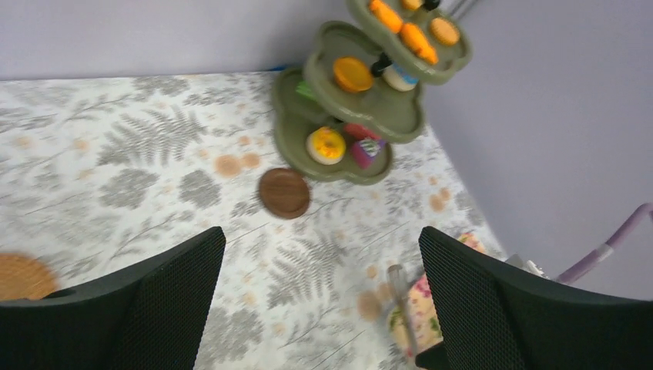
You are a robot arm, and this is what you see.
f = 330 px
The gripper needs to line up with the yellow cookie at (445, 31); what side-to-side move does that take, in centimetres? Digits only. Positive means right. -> +17.3
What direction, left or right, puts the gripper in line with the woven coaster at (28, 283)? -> left
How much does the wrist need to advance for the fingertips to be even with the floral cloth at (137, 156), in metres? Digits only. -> 0.252
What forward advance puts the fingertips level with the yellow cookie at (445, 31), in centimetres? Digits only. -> 40.3
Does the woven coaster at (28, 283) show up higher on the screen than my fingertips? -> no
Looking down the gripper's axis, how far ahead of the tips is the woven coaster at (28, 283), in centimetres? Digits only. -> 6.7
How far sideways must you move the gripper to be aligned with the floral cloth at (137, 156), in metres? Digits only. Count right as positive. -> -0.267
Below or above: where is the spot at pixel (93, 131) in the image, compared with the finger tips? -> above
